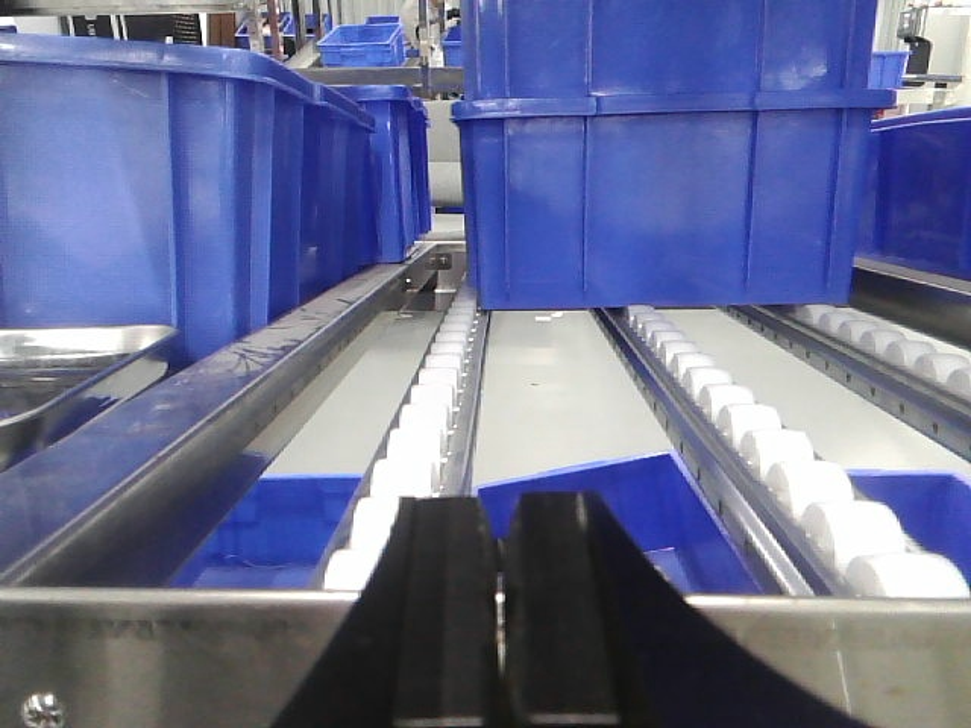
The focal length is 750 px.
how far is it the silver tray to the blue bin
No need to be exact.
0.45 meters or so.
will need to grip the blue bin, how wide is it
No need to be exact.
0.17 meters wide.
How far does the silver tray lie from the point of view of this shot? No need to be exact.
0.39 meters or so.
how long the blue bin is? No need to be exact.
About 0.33 meters.
Order the blue bin and the shelf rail by distance to the camera: which is closest?
The shelf rail is nearer.
